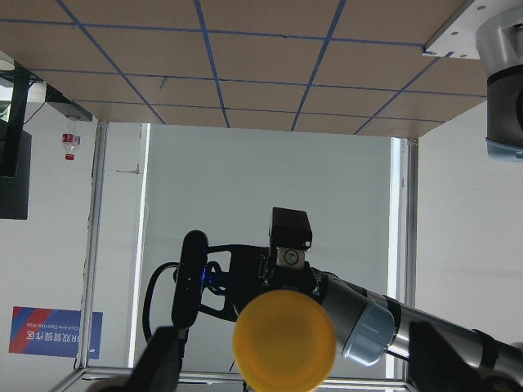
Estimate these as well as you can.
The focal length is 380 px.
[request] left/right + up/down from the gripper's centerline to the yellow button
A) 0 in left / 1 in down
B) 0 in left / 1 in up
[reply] A
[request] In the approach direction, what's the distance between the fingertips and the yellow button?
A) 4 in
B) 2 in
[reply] B
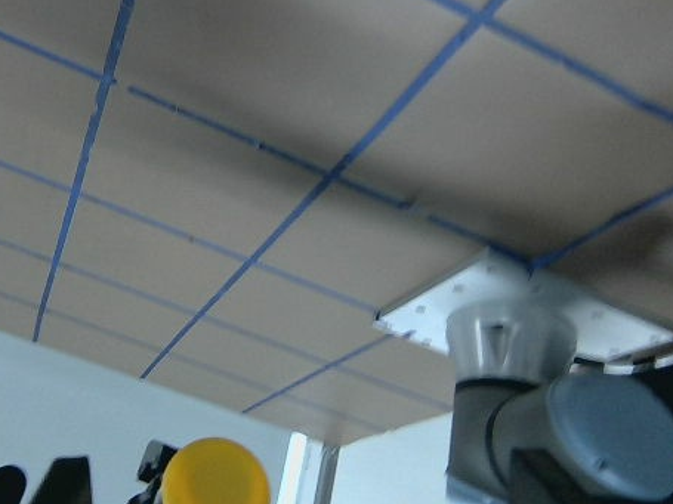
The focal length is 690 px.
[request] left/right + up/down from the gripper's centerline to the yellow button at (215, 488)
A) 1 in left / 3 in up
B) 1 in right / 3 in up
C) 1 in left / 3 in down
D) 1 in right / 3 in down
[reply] C
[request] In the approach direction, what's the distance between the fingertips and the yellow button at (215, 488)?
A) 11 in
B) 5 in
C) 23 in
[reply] B
